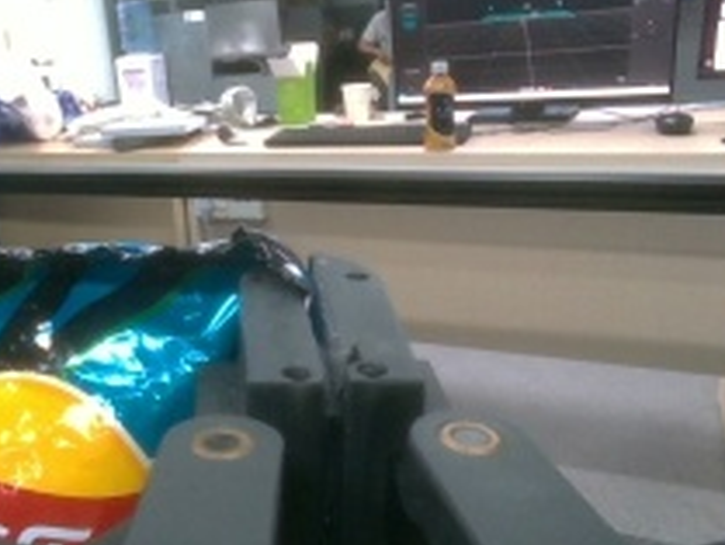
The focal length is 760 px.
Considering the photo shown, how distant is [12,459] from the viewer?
105mm

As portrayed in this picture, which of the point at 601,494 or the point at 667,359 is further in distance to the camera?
the point at 601,494

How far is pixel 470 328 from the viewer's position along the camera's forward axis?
1612 millimetres

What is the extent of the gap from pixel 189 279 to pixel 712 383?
2.275 m

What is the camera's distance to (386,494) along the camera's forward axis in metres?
0.084

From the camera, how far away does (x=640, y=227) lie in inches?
57.32

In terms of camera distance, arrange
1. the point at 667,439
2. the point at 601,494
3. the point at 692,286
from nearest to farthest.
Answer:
the point at 692,286, the point at 601,494, the point at 667,439

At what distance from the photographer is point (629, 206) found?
0.980 m

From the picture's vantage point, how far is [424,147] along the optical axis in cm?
148.3

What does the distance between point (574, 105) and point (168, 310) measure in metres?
1.740

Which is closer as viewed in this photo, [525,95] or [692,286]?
[692,286]

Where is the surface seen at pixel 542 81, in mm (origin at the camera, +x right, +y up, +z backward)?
(386, 420, -1746)

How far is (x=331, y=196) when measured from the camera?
1.092 m

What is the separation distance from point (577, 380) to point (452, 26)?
1.030m

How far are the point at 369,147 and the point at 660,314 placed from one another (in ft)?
2.038

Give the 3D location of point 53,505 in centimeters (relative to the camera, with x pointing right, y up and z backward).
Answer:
(-4.3, -3.3, -10.0)

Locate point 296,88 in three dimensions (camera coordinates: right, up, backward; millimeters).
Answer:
(-166, 452, -1853)

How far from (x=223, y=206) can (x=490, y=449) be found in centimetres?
159.1

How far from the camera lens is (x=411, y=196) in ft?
3.473

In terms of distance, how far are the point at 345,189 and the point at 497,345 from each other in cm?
65.5

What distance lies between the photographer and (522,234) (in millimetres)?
1512

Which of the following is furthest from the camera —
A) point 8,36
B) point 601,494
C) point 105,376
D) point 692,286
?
point 8,36

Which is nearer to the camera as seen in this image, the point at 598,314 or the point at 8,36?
the point at 598,314
